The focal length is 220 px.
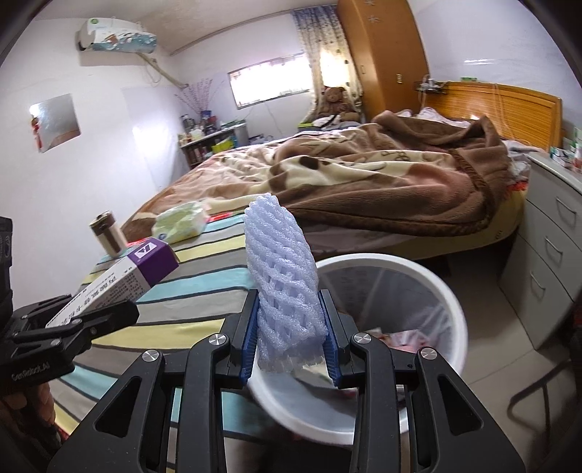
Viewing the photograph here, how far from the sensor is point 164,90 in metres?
1.867

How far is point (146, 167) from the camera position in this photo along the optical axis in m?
1.694

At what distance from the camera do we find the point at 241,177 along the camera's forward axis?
3.278ft

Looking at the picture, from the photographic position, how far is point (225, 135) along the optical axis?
2291 millimetres

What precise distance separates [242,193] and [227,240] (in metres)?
0.415

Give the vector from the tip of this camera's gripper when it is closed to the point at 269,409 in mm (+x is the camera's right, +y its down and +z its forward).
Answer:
(-15, 112, 29)

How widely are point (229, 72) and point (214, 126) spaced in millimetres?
739

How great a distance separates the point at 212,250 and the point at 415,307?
0.367 meters

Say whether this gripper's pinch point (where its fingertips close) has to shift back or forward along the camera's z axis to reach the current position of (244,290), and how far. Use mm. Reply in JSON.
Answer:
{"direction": "forward", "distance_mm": 181}

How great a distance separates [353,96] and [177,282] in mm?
2575

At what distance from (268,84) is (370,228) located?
250.7 cm

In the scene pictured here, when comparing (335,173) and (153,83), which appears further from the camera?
(153,83)

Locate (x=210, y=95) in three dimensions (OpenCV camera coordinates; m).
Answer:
(-0.923, -1.809, 2.232)

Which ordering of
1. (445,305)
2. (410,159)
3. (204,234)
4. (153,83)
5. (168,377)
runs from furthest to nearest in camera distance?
(153,83) → (410,159) → (204,234) → (445,305) → (168,377)

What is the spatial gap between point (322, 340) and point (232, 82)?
2.930m

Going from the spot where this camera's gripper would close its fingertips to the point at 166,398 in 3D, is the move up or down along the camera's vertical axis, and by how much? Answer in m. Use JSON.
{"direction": "down", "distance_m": 0.019}

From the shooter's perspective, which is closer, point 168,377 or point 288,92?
point 168,377

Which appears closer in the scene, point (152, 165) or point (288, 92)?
point (152, 165)

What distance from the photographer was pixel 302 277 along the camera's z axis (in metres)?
0.103

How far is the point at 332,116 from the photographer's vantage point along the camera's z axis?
209.0cm

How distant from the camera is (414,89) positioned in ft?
4.467

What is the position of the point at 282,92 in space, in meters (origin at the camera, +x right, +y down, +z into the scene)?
(-0.033, -1.757, 2.236)

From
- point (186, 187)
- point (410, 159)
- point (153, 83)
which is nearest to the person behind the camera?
point (410, 159)

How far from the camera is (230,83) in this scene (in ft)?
7.096

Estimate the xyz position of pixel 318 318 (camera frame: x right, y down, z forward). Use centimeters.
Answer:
(1.3, 3.1, 8.7)

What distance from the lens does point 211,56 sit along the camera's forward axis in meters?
1.944

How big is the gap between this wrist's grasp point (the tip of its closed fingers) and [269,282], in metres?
0.029
